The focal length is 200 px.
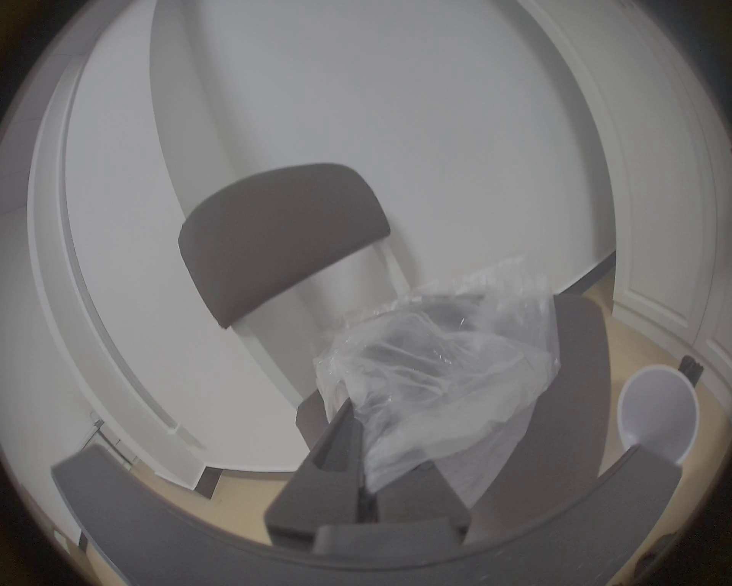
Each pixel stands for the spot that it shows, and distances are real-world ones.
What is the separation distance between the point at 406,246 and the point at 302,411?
1.586 ft

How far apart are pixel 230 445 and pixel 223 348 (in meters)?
0.41

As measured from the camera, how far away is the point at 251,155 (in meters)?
0.45

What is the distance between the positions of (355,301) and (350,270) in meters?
0.10

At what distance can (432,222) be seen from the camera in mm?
539

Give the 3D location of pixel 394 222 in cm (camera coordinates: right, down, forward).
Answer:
(8.2, -20.3, 53.4)

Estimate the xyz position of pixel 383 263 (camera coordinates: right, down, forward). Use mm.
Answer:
(43, -73, 466)

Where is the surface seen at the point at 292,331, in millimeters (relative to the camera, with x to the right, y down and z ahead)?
(-165, 83, 425)

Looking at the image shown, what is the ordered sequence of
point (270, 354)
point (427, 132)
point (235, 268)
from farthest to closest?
point (427, 132), point (270, 354), point (235, 268)

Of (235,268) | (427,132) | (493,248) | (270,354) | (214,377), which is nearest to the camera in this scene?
(235,268)

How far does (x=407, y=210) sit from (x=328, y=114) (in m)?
0.36

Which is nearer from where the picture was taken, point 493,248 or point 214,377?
point 214,377

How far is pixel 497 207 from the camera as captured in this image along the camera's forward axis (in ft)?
1.72

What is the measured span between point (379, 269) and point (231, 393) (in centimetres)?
51.5

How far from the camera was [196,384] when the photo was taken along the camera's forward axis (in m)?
0.37

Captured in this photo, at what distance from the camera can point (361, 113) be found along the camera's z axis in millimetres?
429

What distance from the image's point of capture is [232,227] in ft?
0.81

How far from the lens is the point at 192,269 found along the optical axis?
221 mm

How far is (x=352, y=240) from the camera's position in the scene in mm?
368

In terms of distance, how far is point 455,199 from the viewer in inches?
20.37

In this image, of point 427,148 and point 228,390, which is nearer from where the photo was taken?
point 228,390

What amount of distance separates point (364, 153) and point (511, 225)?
0.52m

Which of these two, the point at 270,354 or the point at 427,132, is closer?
the point at 270,354
